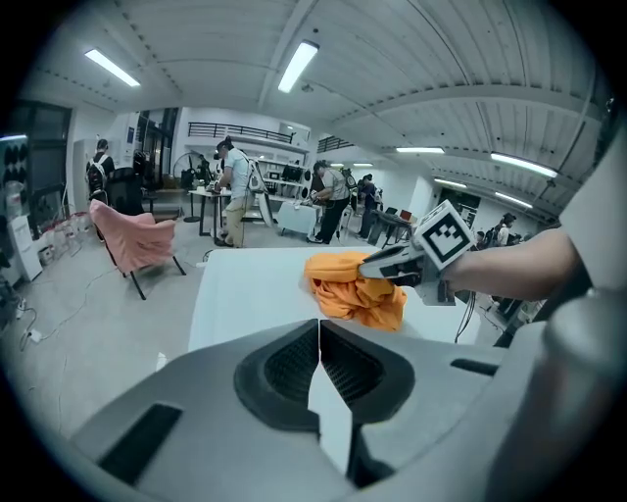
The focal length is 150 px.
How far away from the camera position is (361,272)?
0.901 feet

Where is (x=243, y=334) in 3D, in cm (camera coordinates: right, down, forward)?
(-12.7, 15.2, 22.0)

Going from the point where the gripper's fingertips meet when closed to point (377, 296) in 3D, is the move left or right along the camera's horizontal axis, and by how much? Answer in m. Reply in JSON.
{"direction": "right", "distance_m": 0.114}

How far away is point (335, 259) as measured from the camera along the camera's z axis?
0.349 metres

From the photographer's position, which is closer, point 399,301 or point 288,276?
point 399,301

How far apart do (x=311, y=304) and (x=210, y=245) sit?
222.2 cm

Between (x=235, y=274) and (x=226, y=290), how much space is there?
0.068 meters

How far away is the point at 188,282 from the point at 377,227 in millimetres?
2069

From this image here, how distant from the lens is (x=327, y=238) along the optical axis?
110.01 inches

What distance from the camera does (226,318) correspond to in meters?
0.240

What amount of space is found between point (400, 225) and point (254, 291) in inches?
53.87

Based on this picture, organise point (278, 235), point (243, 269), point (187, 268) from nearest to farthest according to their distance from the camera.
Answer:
point (243, 269) < point (187, 268) < point (278, 235)

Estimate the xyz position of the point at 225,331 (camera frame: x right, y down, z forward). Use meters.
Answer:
(-0.158, 0.147, 0.214)

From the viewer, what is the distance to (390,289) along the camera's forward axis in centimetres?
27.6

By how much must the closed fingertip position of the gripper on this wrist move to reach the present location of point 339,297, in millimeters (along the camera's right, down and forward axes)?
(41, 53, 194)

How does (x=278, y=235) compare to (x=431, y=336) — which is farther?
(x=278, y=235)

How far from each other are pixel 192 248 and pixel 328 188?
2.269m

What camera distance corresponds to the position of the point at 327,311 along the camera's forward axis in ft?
0.979

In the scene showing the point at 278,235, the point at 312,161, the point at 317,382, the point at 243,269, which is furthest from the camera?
the point at 312,161

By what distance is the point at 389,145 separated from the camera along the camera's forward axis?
3.750m

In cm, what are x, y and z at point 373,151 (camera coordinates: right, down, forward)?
(183.1, -308.7, 406.3)

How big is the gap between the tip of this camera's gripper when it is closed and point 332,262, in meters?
0.232

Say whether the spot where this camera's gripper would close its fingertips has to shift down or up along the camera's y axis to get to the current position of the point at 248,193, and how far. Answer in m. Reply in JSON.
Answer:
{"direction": "up", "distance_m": 0.730}

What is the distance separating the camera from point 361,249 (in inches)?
28.93

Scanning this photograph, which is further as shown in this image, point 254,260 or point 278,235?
point 278,235

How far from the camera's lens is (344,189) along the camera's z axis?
2395 mm

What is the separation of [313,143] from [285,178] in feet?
4.566
